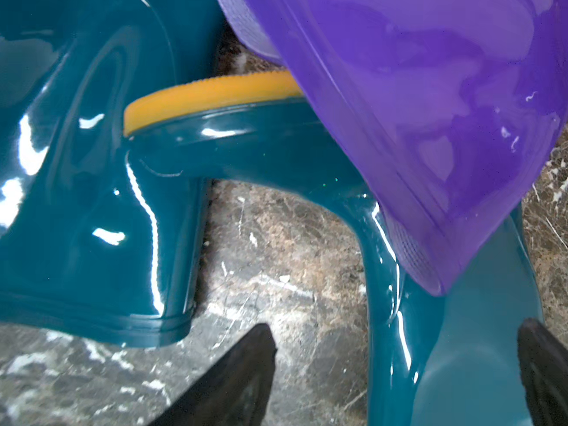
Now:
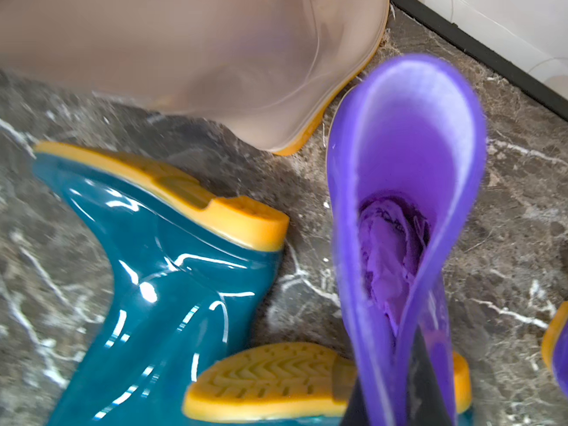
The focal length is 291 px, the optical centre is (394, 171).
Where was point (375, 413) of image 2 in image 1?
on the gripper
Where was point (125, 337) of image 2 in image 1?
out of view
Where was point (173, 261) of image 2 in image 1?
out of view
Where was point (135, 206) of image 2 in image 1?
out of view
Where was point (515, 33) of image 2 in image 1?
out of view
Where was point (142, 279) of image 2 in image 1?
out of view
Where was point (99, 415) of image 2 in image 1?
out of view
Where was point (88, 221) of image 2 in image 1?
out of view
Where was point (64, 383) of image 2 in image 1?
out of view
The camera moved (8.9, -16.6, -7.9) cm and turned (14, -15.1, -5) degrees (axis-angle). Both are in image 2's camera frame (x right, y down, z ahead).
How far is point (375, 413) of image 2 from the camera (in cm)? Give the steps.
Match in image 1: it moves with the camera, so can't triangulate
Estimated depth ≈ 6.1 cm
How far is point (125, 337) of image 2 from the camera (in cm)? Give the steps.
Match in image 1: out of view, so can't triangulate
Estimated depth ≈ 26.9 cm
